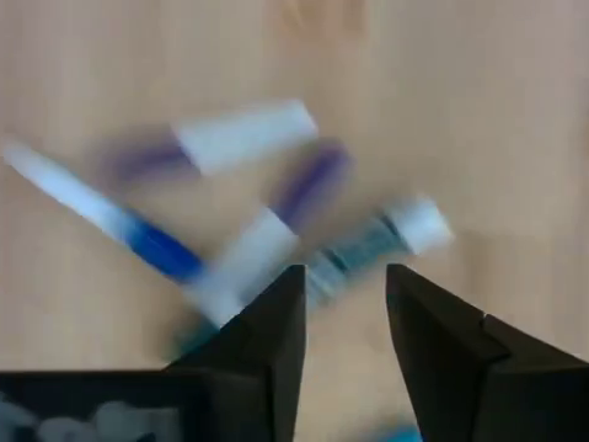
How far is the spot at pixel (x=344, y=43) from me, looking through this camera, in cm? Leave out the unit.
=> 16.3
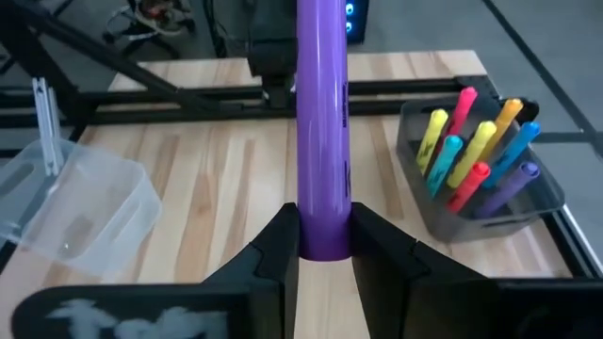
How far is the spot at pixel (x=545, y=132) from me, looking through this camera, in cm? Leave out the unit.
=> 160.0
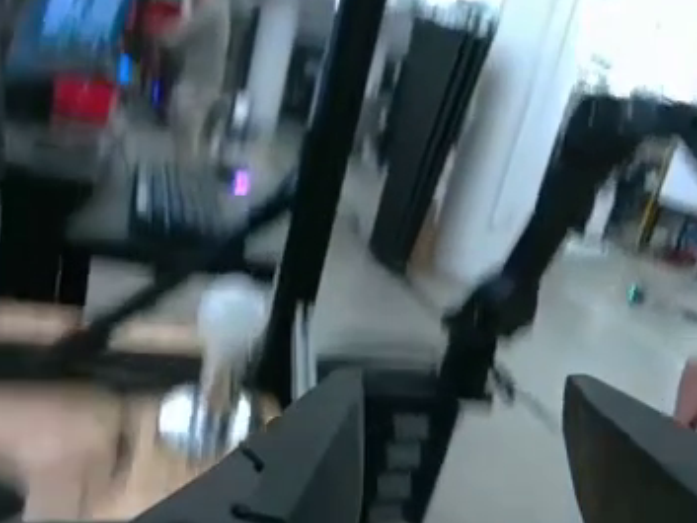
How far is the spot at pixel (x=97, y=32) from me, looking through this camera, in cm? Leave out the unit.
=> 116.5
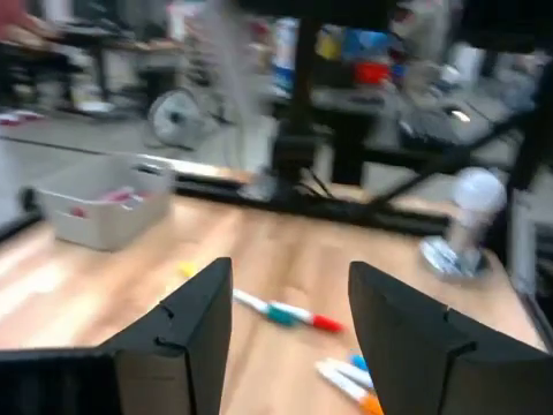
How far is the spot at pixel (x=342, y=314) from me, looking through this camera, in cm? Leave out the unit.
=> 45.5
